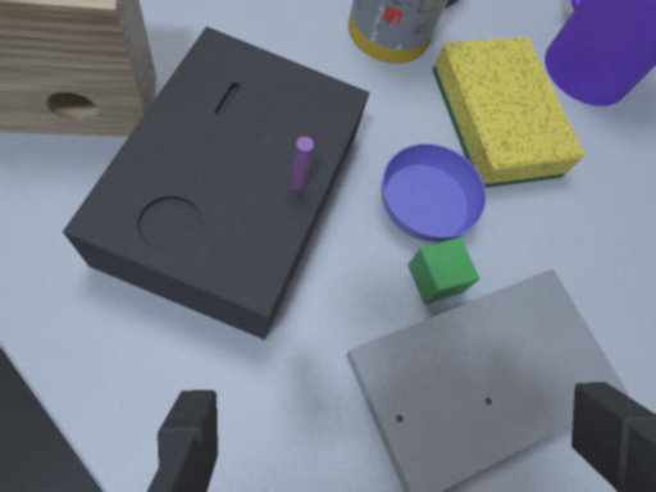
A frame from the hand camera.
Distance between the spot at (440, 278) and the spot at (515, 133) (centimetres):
12.8
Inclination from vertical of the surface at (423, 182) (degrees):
90
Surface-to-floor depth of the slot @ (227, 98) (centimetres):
0.5
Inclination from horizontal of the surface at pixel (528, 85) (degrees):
0
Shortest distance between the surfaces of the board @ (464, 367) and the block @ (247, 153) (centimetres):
4.8
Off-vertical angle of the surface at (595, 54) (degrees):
0
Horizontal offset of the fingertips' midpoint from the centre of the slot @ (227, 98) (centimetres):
20.4
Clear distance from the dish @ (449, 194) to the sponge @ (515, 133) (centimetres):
0.7
